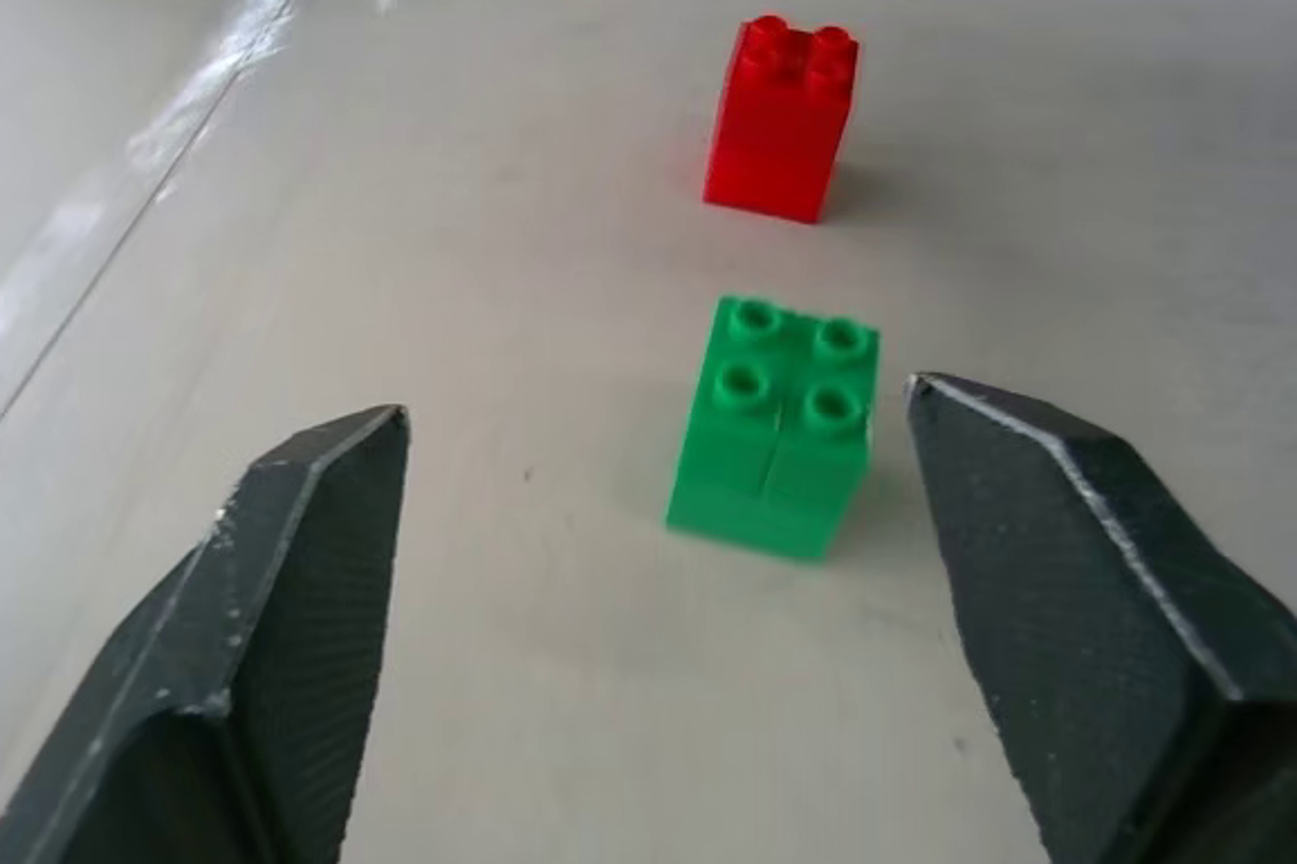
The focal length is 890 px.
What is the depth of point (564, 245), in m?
0.231
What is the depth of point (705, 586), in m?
0.174
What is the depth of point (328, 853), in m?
0.073
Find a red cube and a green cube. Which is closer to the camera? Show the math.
Red cube: pixel (784, 120), depth ≈ 21.7 cm
Green cube: pixel (779, 425), depth ≈ 15.3 cm
Depths: 15.3 < 21.7
Answer: green cube
